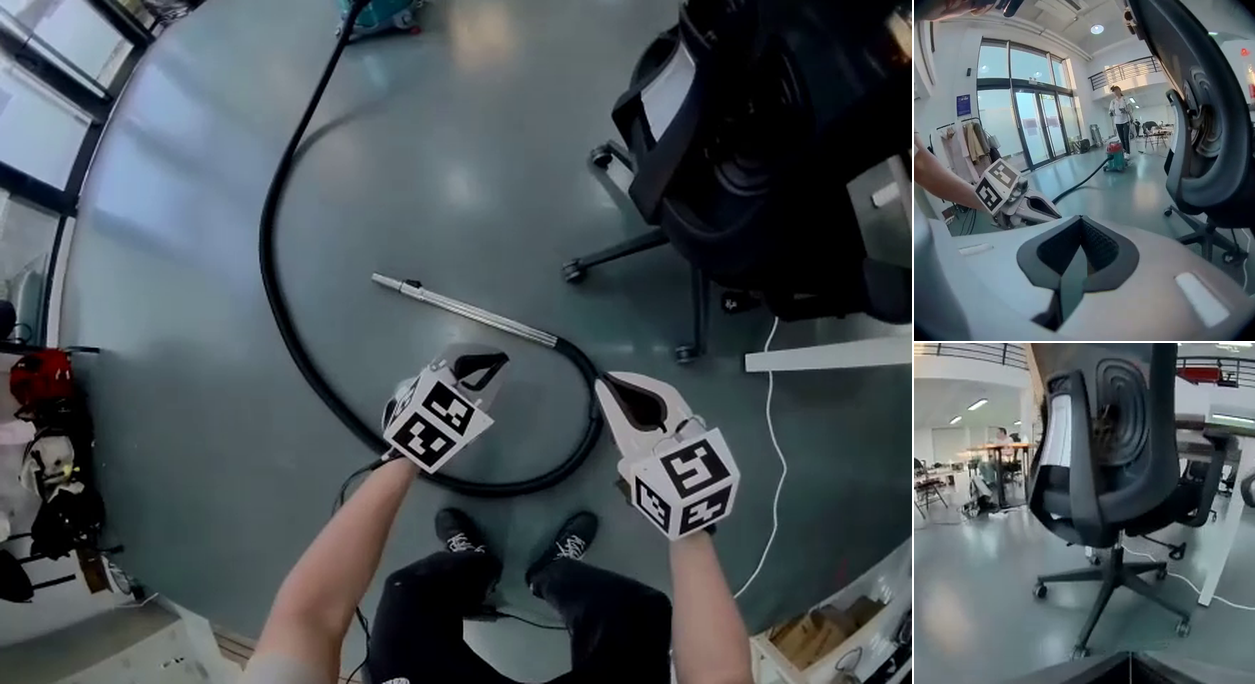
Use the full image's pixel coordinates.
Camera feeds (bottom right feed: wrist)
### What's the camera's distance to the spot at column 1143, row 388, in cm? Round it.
37cm

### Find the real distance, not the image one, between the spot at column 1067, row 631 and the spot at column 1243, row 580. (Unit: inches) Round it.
39in

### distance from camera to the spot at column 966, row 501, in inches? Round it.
112in

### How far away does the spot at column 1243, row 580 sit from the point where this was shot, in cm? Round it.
83cm

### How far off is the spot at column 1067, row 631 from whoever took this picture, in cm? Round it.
61cm

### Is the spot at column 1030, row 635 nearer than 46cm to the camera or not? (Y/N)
N

